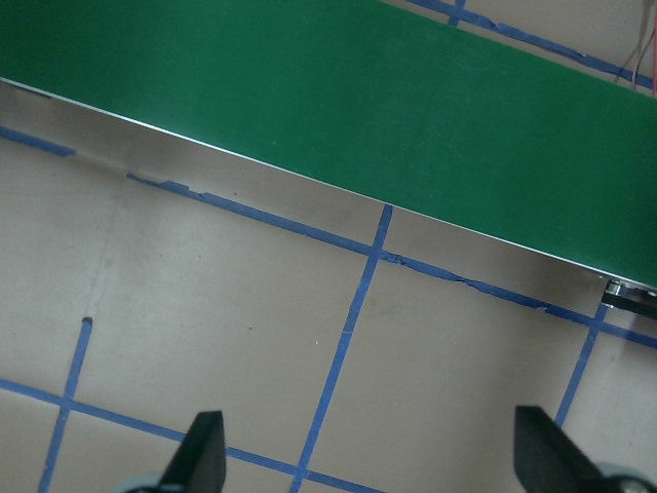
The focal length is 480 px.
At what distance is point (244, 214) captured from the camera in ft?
1.515

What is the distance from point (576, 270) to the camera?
47.5 cm

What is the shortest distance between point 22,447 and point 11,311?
14.1cm

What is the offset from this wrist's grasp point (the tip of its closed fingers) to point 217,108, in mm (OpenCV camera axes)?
(-102, -168, 221)

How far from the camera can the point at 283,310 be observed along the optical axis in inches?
18.63

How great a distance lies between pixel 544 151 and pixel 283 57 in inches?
8.91

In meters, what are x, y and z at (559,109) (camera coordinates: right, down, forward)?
(0.188, -0.113, 0.391)

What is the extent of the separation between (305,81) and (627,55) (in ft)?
1.039

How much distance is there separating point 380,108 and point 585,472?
323mm

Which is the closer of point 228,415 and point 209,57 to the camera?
point 209,57

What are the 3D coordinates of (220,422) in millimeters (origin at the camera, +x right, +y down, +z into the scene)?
(-32, 52, 140)

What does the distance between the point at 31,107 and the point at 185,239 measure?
18.8 cm

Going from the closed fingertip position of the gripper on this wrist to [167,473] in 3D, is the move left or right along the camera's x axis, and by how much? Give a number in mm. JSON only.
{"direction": "left", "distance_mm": 50}

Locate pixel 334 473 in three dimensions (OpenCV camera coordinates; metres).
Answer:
(0.004, 0.235, 0.492)

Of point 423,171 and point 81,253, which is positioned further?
point 81,253

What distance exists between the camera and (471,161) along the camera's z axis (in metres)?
0.392

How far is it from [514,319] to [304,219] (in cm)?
23.3

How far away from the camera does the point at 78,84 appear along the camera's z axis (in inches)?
14.79

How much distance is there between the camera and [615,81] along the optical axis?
0.457 m

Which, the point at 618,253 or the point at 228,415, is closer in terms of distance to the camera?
the point at 618,253

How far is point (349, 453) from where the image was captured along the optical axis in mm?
490

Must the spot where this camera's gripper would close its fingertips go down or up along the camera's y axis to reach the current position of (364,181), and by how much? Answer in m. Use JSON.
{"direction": "up", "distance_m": 0.111}

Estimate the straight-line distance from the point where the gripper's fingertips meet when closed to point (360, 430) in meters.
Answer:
0.354

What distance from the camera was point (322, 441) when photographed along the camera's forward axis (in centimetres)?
48.8

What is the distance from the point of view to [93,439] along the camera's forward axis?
483 millimetres
